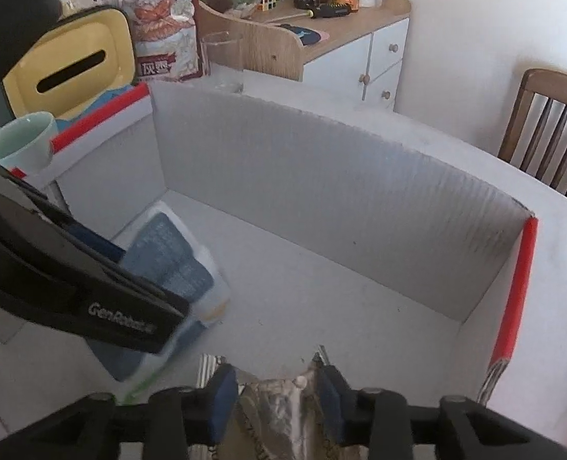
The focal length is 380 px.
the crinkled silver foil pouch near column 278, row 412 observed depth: 15.8 centimetres.
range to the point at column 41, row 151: 28.9 centimetres.
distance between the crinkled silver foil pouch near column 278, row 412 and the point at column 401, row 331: 11.4 centimetres.
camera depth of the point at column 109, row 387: 20.5 centimetres.
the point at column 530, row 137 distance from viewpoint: 82.4 centimetres.
